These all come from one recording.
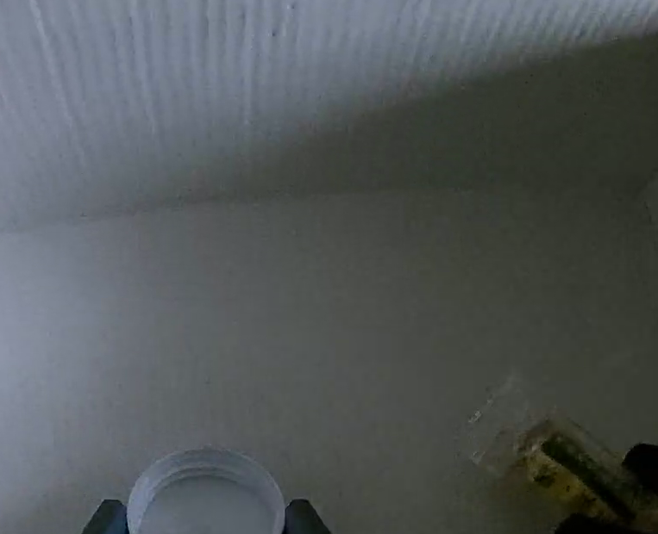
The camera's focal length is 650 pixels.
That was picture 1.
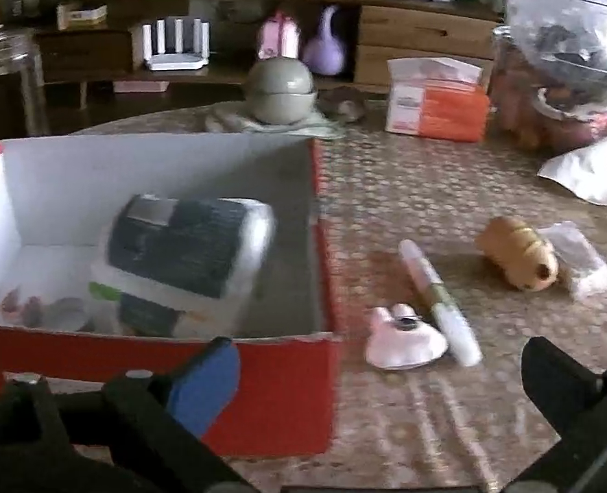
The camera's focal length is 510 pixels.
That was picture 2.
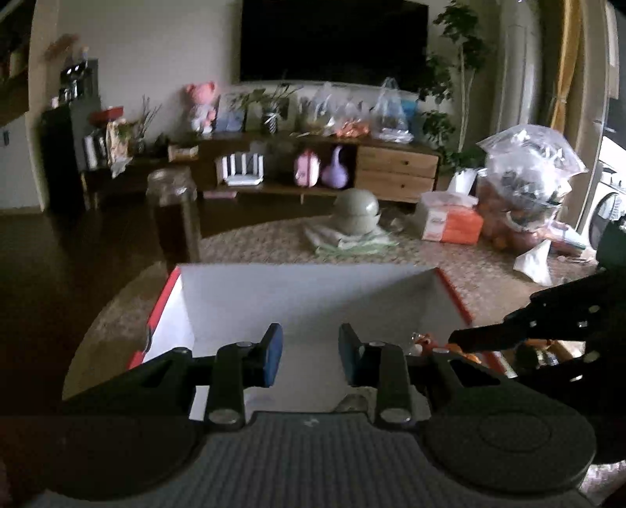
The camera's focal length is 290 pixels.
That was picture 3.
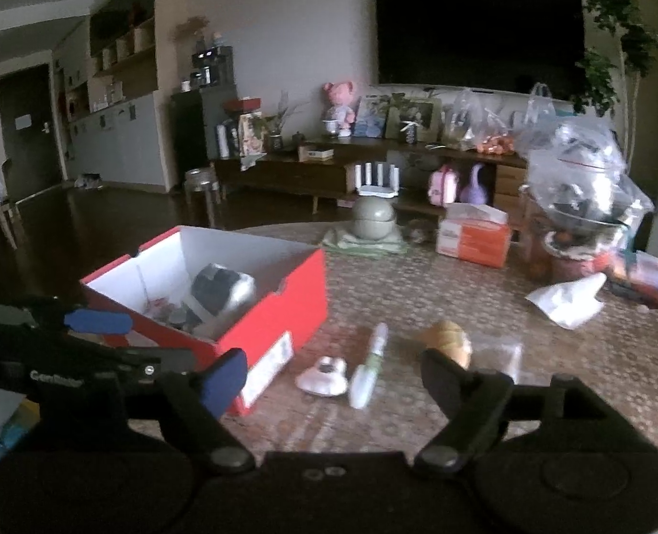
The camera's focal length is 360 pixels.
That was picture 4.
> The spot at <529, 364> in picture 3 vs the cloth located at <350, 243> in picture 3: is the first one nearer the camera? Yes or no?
yes
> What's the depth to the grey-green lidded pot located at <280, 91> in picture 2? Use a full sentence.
The camera sees the grey-green lidded pot located at <280, 91> in picture 2 at a depth of 60.7cm.
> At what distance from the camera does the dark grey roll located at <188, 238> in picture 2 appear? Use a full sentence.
The camera is separated from the dark grey roll located at <188, 238> in picture 2 by 29.5cm.
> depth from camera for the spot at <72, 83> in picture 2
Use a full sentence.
Along the camera's viewing axis, the spot at <72, 83> in picture 2 is 188.2cm out.
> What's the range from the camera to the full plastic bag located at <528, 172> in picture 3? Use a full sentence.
The photo places the full plastic bag located at <528, 172> in picture 3 at a depth of 44.9cm.
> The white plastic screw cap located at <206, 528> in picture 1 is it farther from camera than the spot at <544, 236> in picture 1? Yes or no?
no
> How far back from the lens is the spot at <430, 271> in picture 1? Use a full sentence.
The camera is separated from the spot at <430, 271> in picture 1 by 20.9cm.
